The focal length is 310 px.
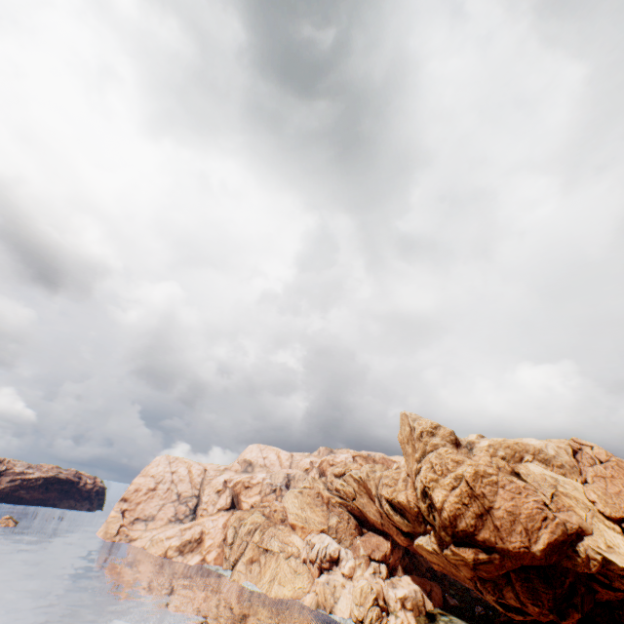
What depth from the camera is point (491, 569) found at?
5272 cm

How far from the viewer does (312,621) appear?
6650 centimetres

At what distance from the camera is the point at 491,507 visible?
52.8 m

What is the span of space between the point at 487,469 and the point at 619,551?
837 inches

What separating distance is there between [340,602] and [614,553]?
56.2 meters

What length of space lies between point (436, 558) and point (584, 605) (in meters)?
26.7

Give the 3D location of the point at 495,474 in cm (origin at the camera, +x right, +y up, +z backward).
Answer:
(3334, -2945, -5659)

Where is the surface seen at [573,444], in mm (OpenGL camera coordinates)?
(58420, -29482, -69625)

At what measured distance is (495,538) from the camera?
5138cm

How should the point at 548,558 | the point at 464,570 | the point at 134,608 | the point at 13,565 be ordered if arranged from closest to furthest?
the point at 548,558
the point at 134,608
the point at 464,570
the point at 13,565

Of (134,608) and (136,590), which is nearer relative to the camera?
(134,608)

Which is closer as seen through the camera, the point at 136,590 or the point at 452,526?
the point at 452,526

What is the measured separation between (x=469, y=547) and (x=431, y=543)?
66.9ft

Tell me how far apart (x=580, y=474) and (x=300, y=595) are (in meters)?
71.4

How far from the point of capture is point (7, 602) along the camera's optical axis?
50.6 m

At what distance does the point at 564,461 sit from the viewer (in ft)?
220

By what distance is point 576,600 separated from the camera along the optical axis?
52.0m

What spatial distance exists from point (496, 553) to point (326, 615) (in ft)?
147

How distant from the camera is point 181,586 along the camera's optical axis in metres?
72.2

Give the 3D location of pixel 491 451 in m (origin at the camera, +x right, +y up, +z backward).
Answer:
(38.56, -29.99, -66.88)

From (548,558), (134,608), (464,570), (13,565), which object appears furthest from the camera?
(13,565)

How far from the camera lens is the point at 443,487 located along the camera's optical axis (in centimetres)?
5744
